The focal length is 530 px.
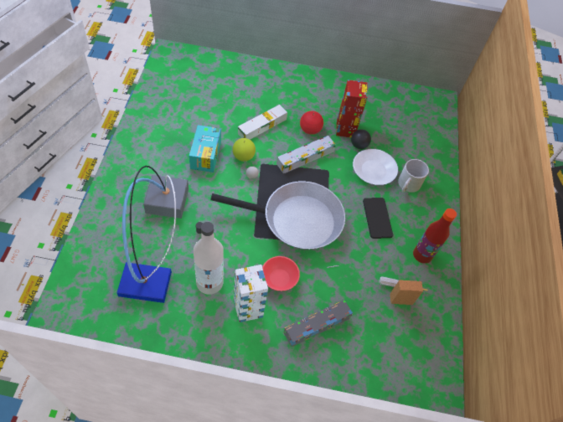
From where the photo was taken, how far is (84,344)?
3.785ft

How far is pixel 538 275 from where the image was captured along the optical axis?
115.9 cm

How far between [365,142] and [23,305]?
157.3 cm

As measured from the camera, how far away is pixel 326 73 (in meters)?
1.995

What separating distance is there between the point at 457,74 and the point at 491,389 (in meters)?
1.140

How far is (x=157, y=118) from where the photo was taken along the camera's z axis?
1798 mm

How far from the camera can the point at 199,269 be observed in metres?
1.350

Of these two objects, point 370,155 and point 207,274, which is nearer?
point 207,274

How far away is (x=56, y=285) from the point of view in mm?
1436

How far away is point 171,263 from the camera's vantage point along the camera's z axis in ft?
4.947

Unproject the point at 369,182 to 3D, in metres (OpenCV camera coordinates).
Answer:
(0.279, -0.092, 1.705)

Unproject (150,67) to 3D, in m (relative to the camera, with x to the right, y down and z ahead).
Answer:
(-0.482, -0.528, 1.928)

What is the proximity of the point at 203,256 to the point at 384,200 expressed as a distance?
0.667 metres

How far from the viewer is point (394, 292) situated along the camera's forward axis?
58.33 inches

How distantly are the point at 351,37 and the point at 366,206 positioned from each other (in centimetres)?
63.3

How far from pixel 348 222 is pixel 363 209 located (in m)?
0.071

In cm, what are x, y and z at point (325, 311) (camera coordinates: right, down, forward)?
(11.8, 27.2, 143.1)

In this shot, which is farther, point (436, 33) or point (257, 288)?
point (436, 33)

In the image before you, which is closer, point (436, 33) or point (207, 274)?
point (207, 274)

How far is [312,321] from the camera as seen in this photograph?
141.2 cm

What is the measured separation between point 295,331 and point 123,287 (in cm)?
47.9
